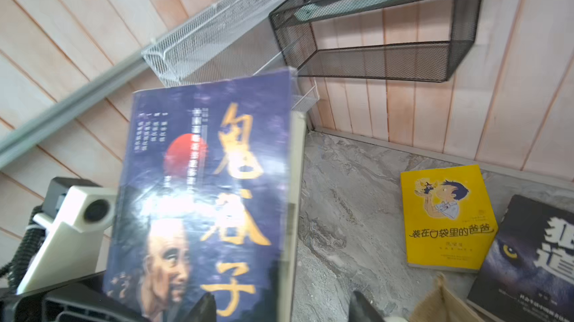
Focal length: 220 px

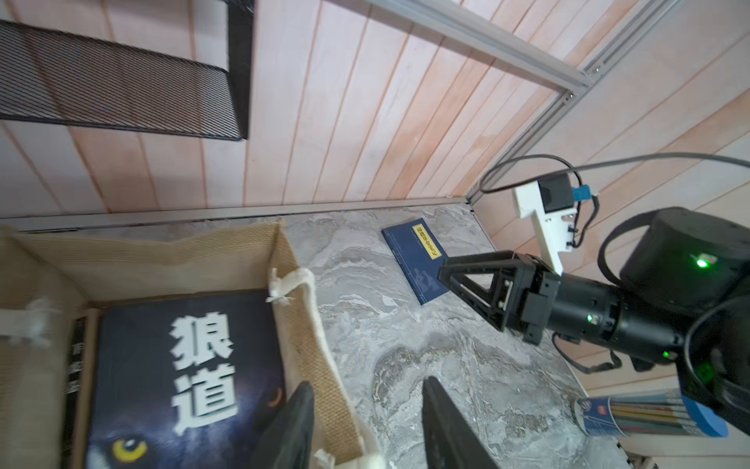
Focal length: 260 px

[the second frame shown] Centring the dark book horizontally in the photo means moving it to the right.
